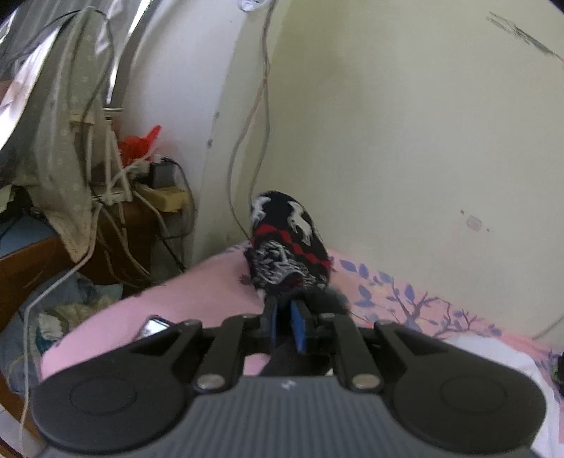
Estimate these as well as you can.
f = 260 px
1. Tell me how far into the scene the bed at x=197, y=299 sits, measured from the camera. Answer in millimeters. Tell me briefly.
The depth of the bed at x=197, y=299 is 364 mm.
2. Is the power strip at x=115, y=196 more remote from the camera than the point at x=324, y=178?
No.
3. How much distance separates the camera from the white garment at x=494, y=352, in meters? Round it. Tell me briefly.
The white garment at x=494, y=352 has a depth from the camera of 0.42 m.
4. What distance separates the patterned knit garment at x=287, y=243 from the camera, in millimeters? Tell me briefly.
The patterned knit garment at x=287, y=243 is at a depth of 387 mm.
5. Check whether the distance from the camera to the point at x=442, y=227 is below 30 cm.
No.
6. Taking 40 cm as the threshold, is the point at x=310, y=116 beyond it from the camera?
Yes.
